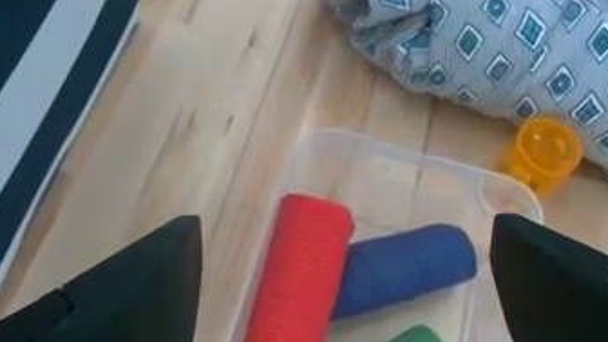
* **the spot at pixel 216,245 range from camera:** 0.38 meters
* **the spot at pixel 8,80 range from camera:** 0.25 meters
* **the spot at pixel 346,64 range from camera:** 0.45 meters
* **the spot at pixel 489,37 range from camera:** 0.36 meters
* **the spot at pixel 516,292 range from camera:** 0.10 meters
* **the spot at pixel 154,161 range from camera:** 0.40 meters
